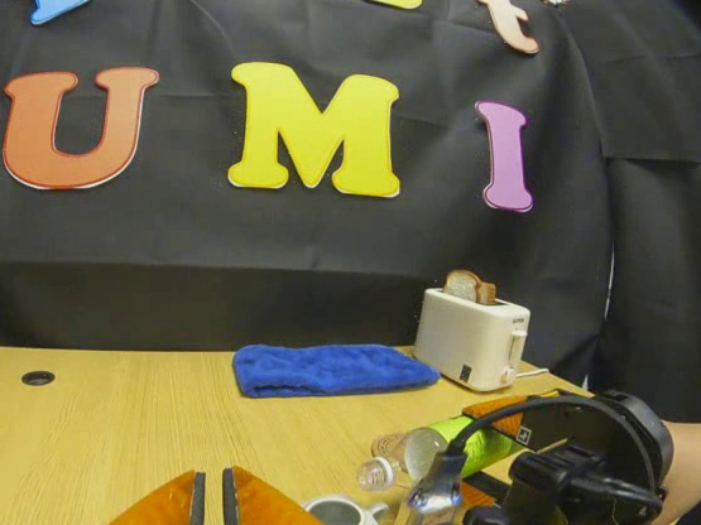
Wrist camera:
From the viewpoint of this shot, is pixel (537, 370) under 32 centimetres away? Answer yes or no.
No
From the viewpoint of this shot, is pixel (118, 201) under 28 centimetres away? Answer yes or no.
No
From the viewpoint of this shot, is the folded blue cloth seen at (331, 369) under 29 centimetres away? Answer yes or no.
No
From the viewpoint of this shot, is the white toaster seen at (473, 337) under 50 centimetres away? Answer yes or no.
No
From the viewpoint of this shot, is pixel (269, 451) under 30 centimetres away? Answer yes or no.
No
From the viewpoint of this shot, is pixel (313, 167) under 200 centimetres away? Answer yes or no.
Yes
